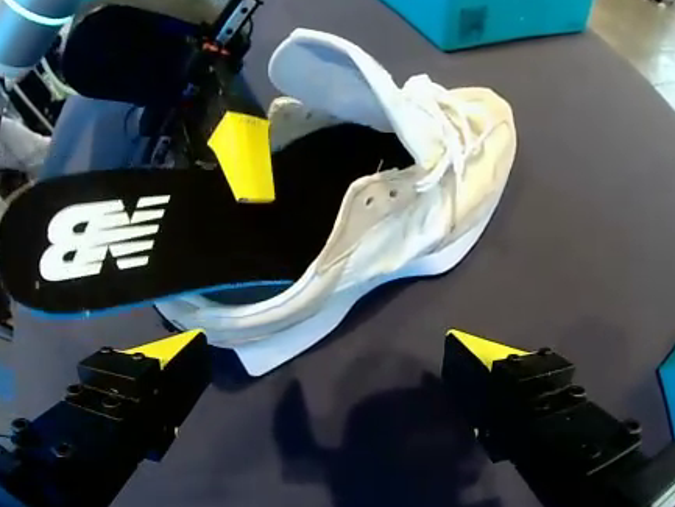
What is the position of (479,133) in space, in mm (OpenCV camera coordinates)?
(92, -75, 186)

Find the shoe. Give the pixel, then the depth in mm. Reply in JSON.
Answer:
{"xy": [431, 169], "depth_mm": 148}

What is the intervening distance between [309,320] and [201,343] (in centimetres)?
10.3

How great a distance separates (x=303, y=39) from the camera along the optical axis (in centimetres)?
11.1

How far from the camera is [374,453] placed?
0.189 metres

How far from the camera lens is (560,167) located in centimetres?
24.9

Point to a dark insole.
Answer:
(119,242)

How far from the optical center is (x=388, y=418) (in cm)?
19.8

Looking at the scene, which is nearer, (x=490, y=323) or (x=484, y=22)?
(x=490, y=323)

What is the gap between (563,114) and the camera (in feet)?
0.890

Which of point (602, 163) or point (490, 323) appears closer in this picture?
point (490, 323)

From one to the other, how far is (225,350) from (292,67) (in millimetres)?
197

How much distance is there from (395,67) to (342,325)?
0.285 m

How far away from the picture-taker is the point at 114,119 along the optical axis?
1.245 feet

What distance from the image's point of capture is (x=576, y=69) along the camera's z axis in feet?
0.973

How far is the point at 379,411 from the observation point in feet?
0.659

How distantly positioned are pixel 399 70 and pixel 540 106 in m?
0.164

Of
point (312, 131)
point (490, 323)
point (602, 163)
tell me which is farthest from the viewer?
point (602, 163)

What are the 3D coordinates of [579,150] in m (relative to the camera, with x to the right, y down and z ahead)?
(0.245, -0.095, 0.252)
